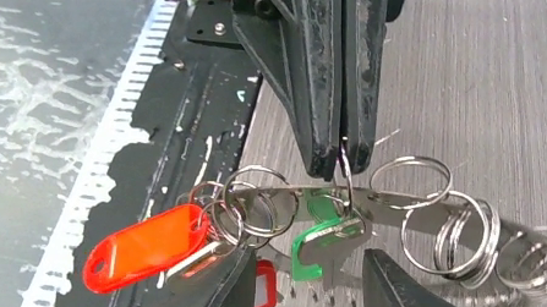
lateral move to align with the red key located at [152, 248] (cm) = left 4.9
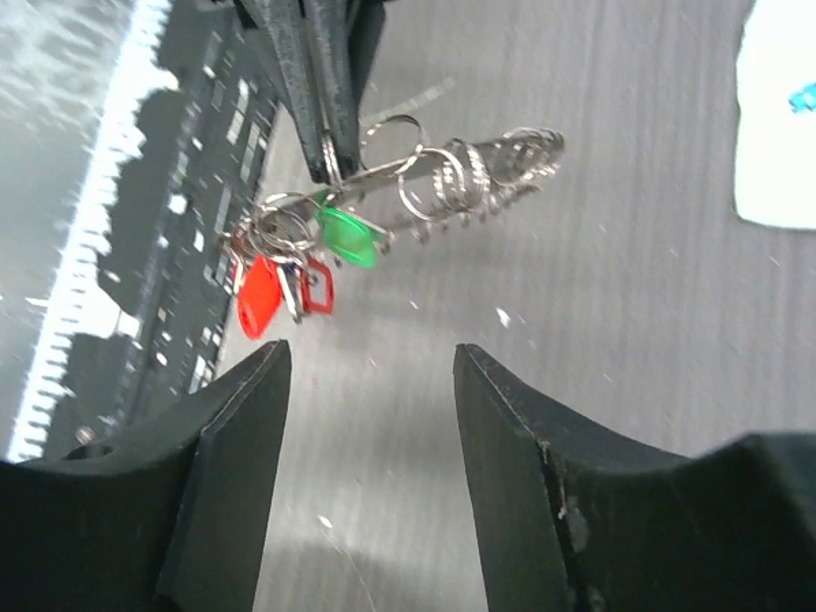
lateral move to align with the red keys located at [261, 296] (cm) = left 4.3
